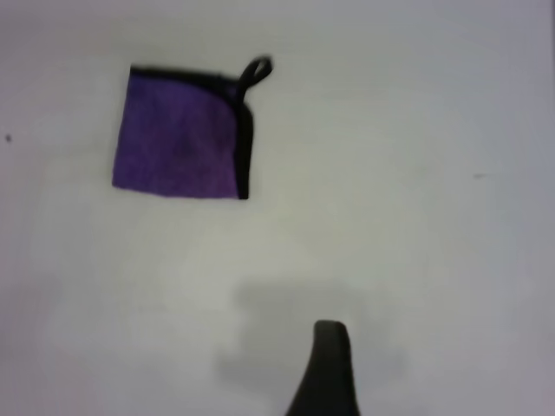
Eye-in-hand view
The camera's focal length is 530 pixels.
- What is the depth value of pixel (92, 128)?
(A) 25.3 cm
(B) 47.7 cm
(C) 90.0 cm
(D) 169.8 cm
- B
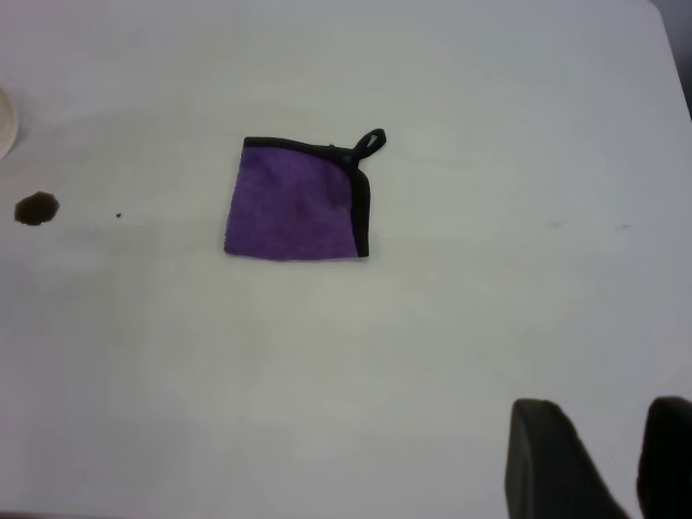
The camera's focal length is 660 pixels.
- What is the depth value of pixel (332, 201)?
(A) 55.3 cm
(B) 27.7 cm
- A
